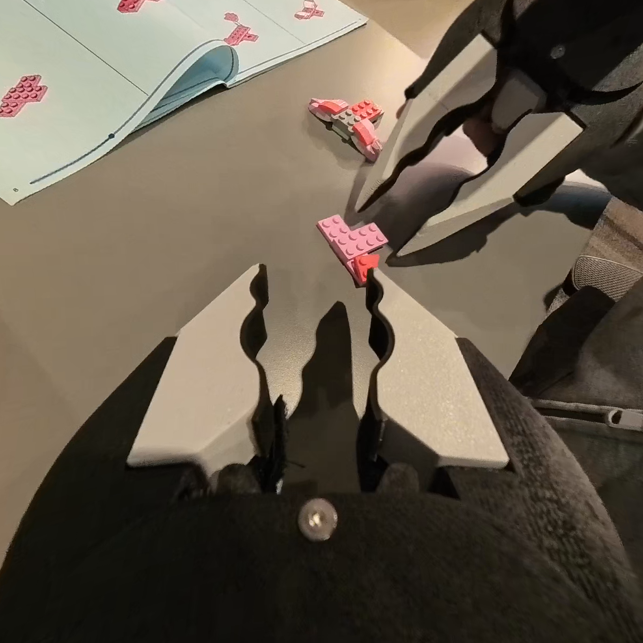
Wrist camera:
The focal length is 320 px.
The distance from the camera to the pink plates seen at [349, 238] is 188 mm.
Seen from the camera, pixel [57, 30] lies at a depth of 177 mm.
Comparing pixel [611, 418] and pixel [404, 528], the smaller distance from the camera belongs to pixel [404, 528].
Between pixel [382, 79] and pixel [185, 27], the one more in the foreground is pixel [185, 27].
